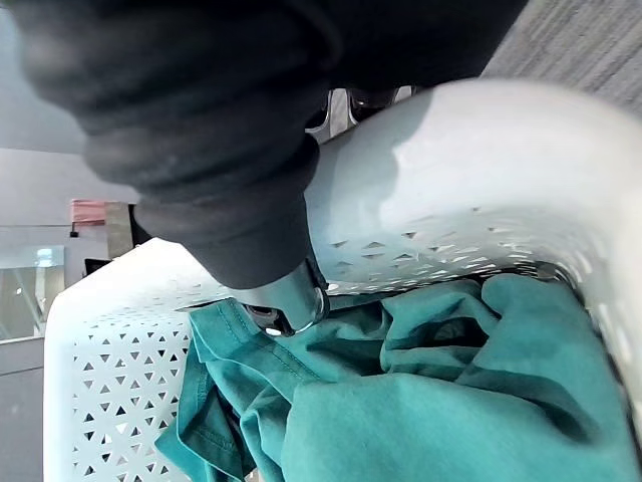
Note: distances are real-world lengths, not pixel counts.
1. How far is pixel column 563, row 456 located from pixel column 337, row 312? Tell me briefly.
Straight line: 3.9 inches.
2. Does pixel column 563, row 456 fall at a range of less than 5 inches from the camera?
yes
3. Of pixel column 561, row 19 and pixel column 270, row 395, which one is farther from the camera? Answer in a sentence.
That would be pixel column 561, row 19.
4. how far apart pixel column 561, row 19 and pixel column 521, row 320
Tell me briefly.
Around 29.8 inches, point to point.
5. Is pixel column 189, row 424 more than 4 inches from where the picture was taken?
yes
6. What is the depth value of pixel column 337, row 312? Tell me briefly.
Around 6.1 inches.
